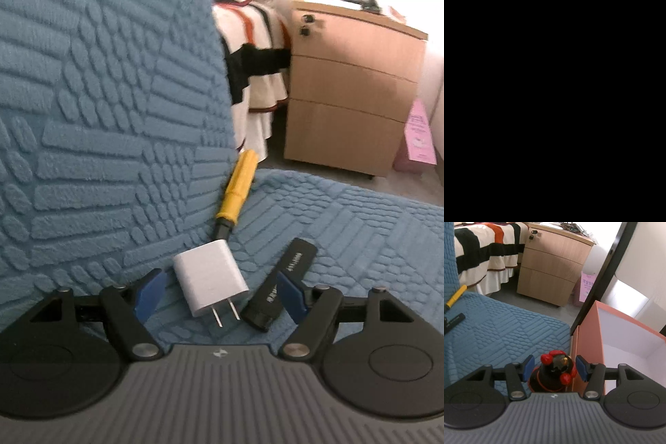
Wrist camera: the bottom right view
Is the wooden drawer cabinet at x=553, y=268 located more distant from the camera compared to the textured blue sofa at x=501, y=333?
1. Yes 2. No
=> 1. Yes
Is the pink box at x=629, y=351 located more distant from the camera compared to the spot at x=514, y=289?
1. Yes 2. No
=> 2. No
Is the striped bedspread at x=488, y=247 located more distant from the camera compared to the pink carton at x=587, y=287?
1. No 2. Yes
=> 1. No
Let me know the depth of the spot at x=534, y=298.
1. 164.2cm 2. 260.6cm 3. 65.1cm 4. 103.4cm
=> 4. 103.4cm
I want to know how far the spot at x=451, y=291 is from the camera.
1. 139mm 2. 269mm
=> 2. 269mm
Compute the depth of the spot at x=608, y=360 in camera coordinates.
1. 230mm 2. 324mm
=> 2. 324mm
